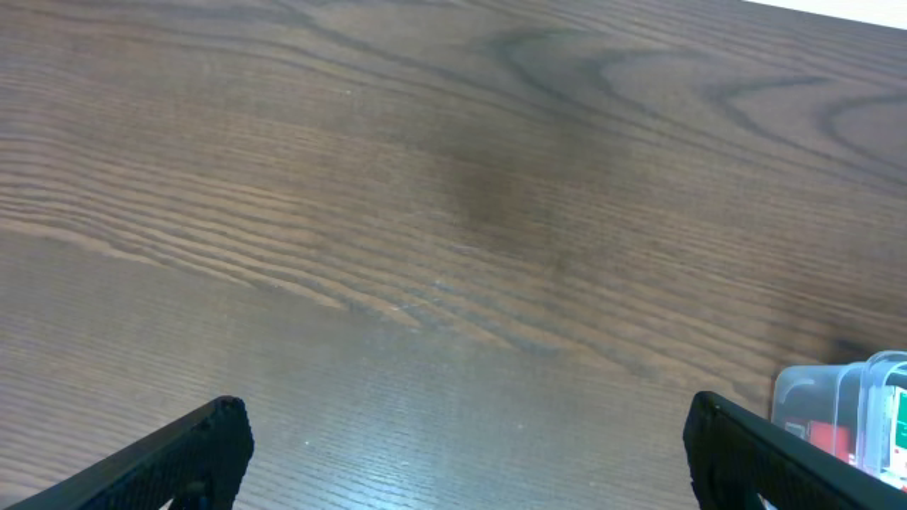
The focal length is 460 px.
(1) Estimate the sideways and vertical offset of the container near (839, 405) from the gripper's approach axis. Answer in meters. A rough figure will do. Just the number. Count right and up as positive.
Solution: 0.25, -0.15
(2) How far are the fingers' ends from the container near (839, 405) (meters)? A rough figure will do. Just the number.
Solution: 0.33
